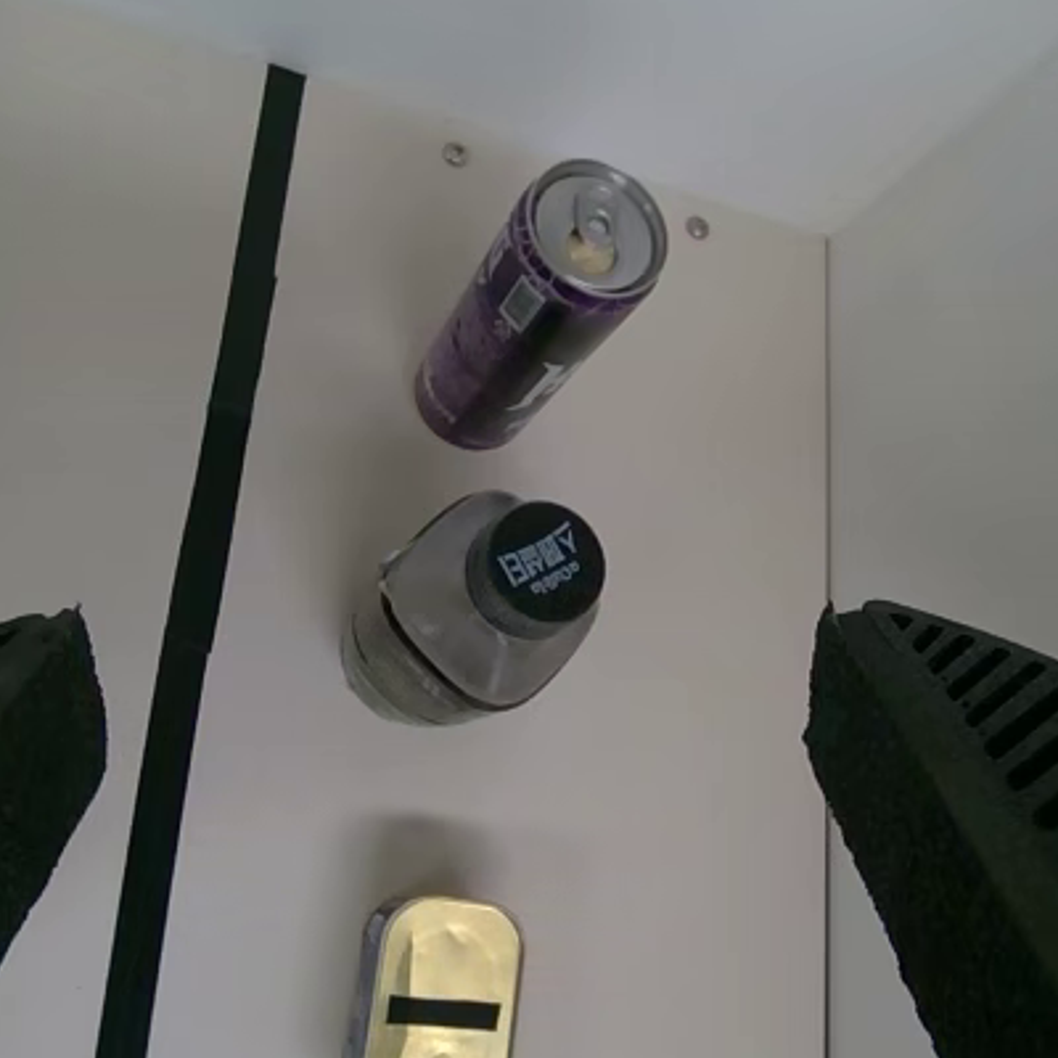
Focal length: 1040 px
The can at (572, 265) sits 36.0 cm from the camera.
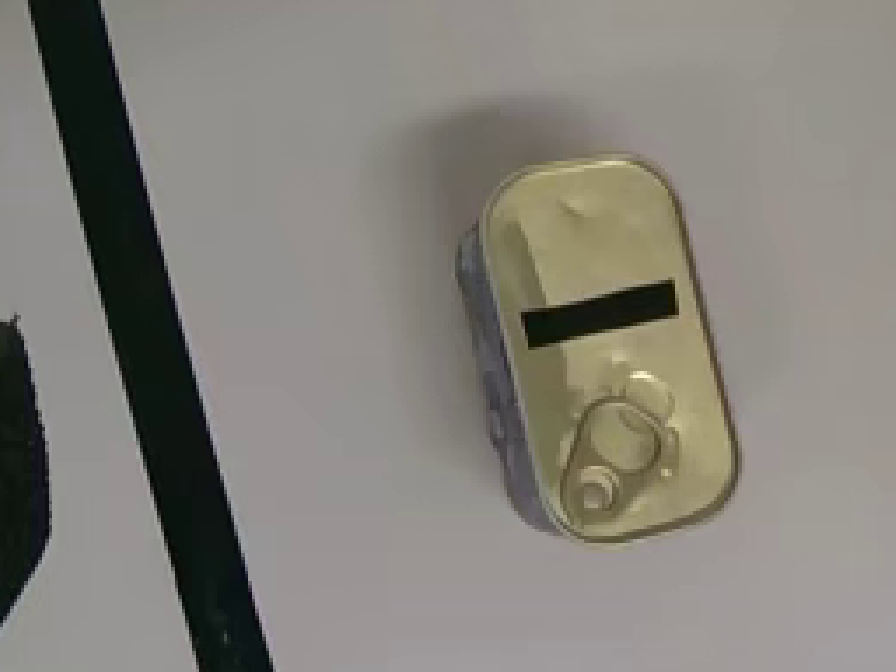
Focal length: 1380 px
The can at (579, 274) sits 36.3 cm from the camera.
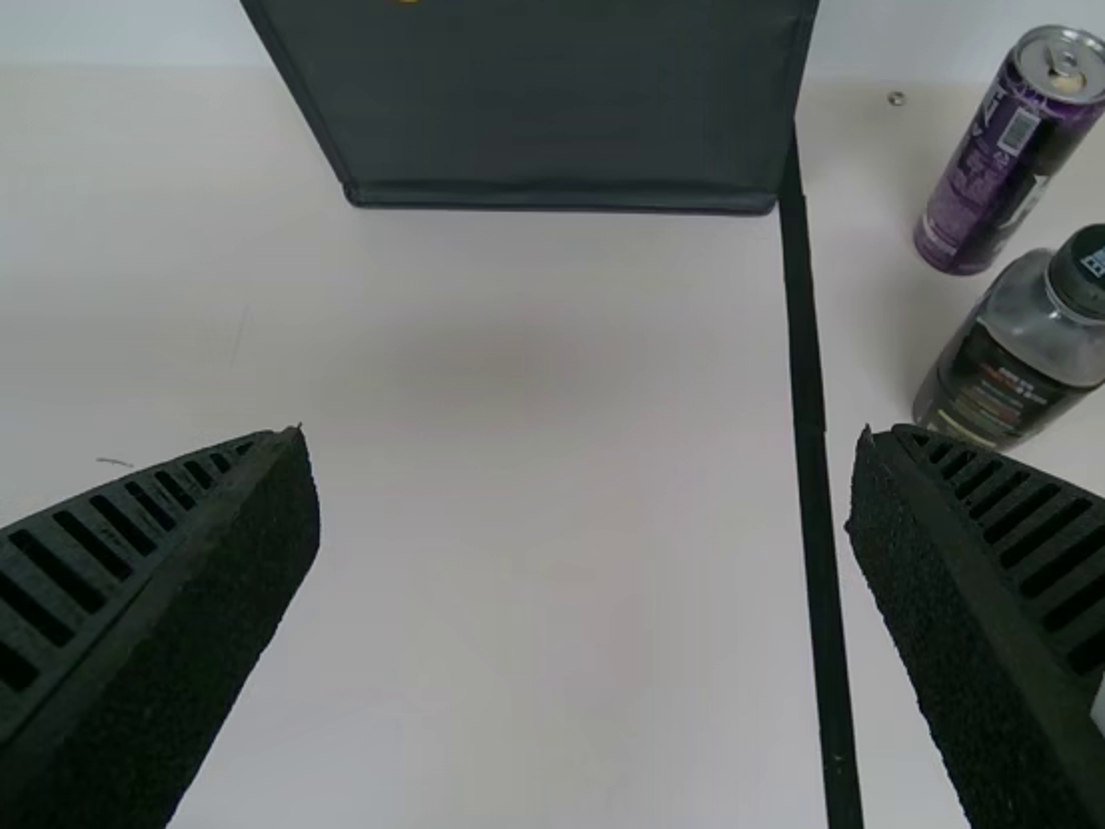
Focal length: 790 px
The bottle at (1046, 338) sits 35.1 cm from the camera.
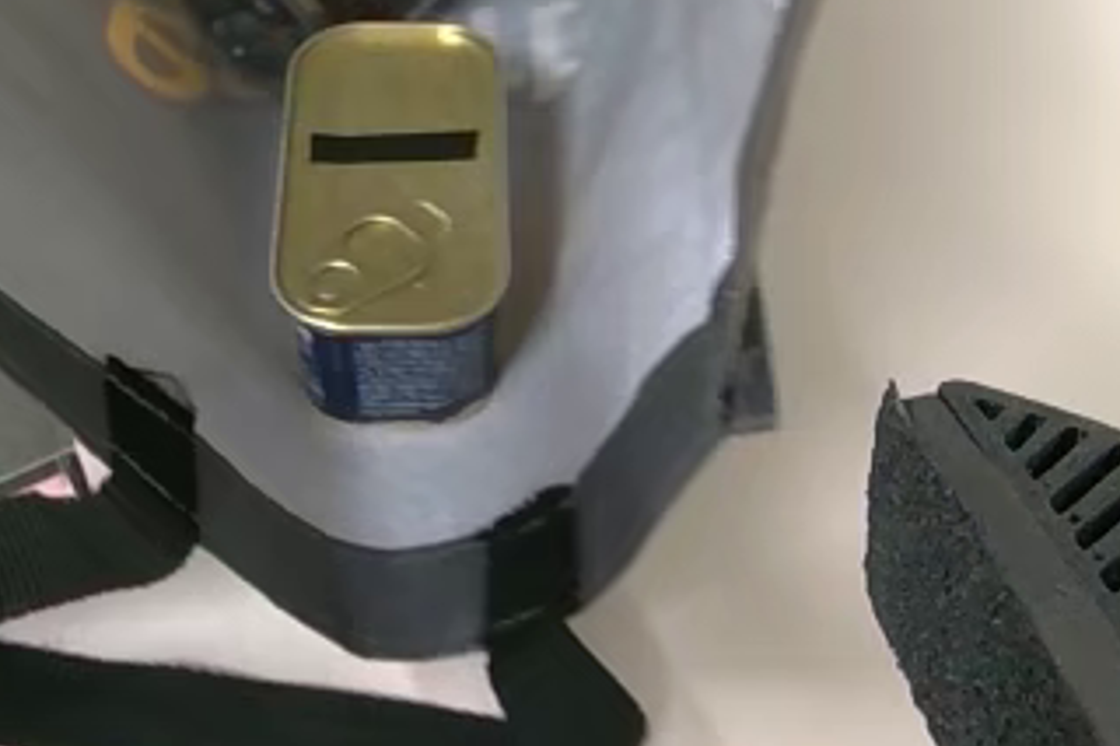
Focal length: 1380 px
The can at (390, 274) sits 32.7 cm from the camera.
